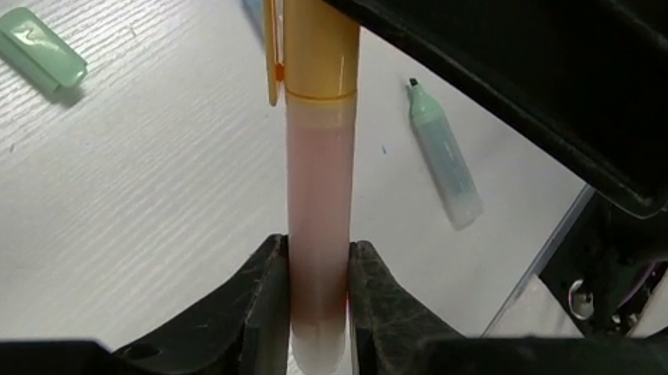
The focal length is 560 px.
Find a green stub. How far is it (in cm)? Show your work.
Pixel: (21, 38)
Endpoints: (20, 70), (54, 33)
Size in pixels = sqrt((54 - 20)^2 + (70 - 33)^2) = 50 px
True size ≈ 2.4 cm
Depth = focal length * true size / size in pixels = 560 * 2.4 / 50 = 26.9 cm
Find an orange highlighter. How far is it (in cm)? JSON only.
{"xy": [317, 65], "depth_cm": 10.3}
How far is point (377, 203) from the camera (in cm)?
35.1
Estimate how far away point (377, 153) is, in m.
0.357
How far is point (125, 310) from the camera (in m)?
0.272
